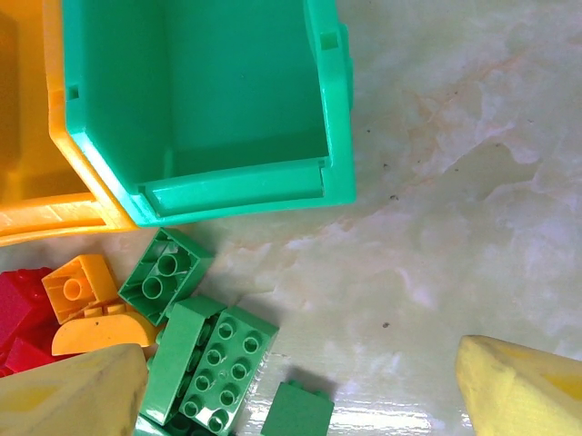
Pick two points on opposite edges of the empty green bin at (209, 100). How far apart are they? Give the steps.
Real size ≈ 12.2 cm
Edge pixels: (66, 114), (351, 104)
Size in pixels = √((351 − 66)² + (114 − 104)²) = 285 px
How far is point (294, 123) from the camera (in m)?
0.21
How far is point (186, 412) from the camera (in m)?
0.19
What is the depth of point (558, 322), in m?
0.18
